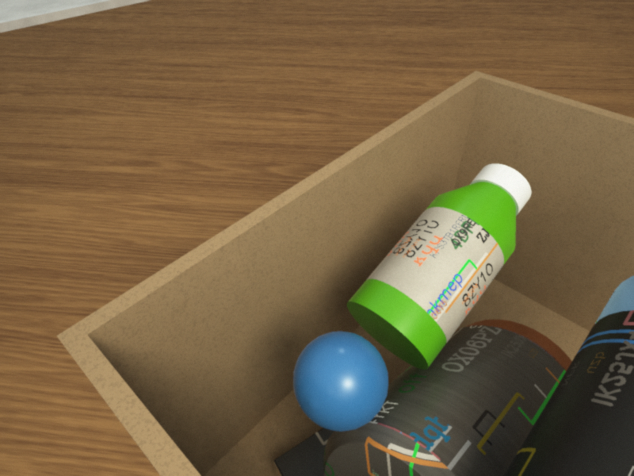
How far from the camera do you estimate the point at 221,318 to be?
0.216 metres

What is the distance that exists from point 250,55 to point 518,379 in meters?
0.722

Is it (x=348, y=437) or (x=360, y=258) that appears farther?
(x=360, y=258)

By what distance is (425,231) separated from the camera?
0.219m

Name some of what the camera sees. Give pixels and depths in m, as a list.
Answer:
- jar (456, 408): 0.186 m

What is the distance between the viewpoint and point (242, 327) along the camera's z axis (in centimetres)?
23.4

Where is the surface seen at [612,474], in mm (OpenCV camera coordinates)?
(76, 60, 114)

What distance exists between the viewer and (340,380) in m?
0.168

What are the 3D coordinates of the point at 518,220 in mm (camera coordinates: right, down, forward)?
(156, -14, 345)

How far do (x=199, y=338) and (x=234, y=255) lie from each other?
1.77 inches

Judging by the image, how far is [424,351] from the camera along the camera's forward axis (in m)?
0.199

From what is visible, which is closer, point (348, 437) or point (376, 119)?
point (348, 437)

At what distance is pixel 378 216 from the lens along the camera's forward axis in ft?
0.955

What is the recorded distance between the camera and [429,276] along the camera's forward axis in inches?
8.04

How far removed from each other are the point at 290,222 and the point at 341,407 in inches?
3.61

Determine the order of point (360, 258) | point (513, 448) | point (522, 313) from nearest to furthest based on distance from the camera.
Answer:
point (513, 448)
point (360, 258)
point (522, 313)

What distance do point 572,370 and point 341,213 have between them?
139mm

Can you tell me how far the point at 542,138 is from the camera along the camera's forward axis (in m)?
0.299
